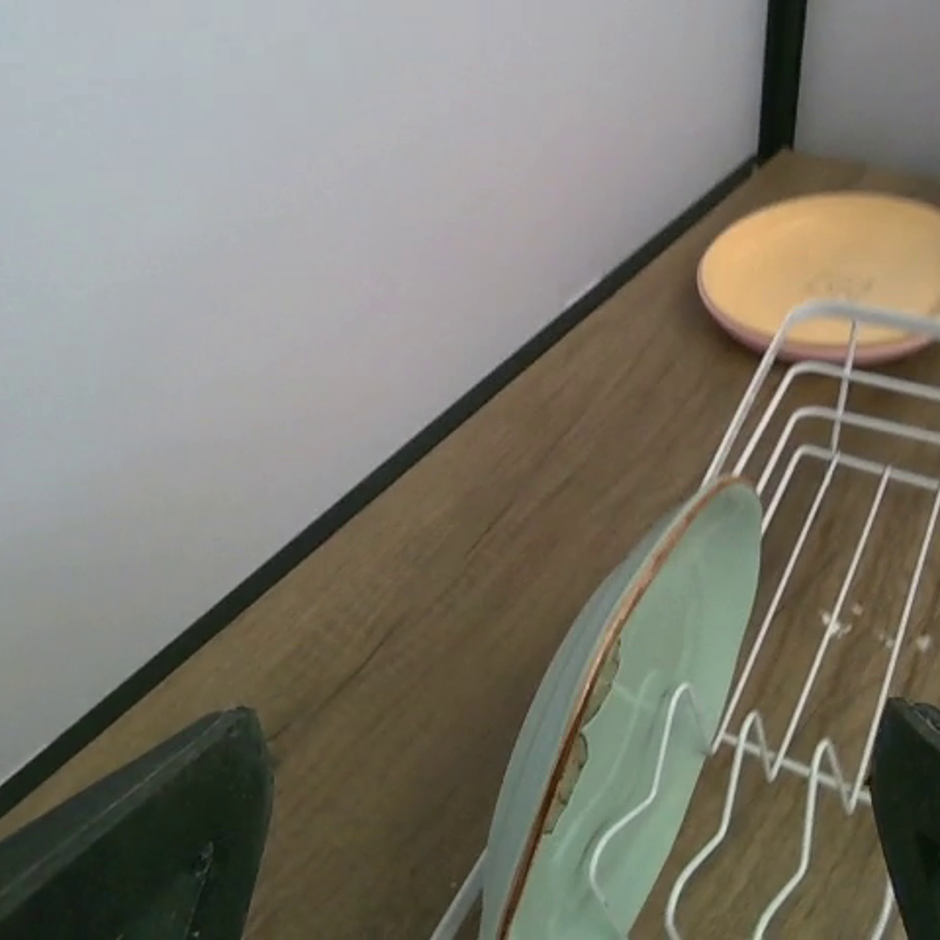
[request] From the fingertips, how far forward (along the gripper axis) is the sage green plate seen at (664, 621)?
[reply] Approximately 15.5 centimeters.
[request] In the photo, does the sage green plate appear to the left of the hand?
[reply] No.
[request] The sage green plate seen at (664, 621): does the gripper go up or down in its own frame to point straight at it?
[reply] Down.
